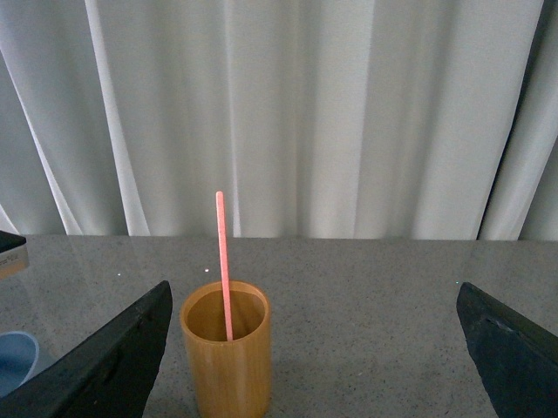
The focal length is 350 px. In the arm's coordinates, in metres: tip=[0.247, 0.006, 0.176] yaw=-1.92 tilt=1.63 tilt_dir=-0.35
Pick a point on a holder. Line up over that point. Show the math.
Holder: at (225, 360)
Spot straight below the gripper: below the image
Gap right in the image ≈ -0.057 m
Gap up in the image ≈ 0.121 m
Image right, in the arm's axes = (cos(yaw), sin(yaw)) = (cos(-1.92), sin(-1.92)) = (-0.342, -0.940)
Image up, in the arm's axes = (-sin(yaw), cos(yaw)) = (0.940, -0.342)
Move = gap right · image right + gap up · image up = -0.057 · (-0.342, -0.940) + 0.121 · (0.940, -0.342) = (0.133, 0.012) m
New position = tip + move = (0.247, 0.006) + (0.133, 0.012) = (0.380, 0.018) m
Distance to move = √(0.133² + 0.012²) = 0.134 m
Lined up before moving (within 0.02 m)? 0.134 ≥ 0.02, so no
